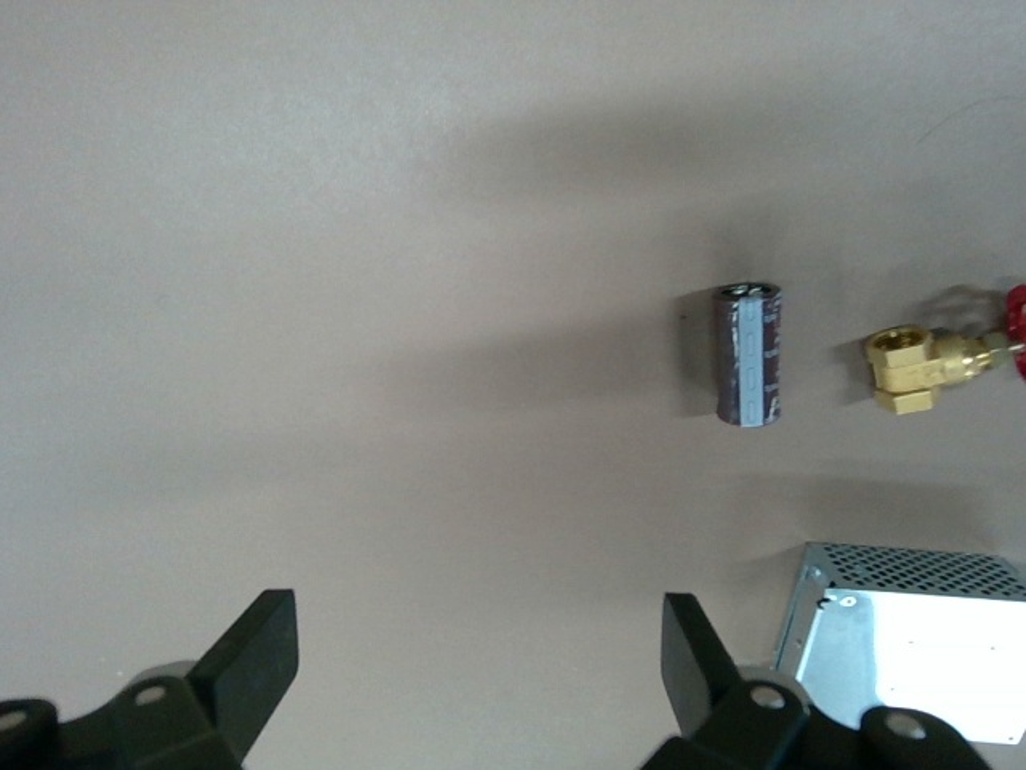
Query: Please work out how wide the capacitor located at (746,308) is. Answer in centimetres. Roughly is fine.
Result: Roughly 3 centimetres
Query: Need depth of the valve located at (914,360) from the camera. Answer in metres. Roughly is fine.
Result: Roughly 0.28 metres
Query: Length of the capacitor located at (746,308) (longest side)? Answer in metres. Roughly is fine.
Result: Roughly 0.07 metres
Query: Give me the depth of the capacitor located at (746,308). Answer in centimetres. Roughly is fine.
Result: Roughly 27 centimetres
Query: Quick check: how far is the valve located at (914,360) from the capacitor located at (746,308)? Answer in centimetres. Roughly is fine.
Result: Roughly 8 centimetres
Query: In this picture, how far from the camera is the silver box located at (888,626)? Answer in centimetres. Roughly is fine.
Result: Roughly 31 centimetres
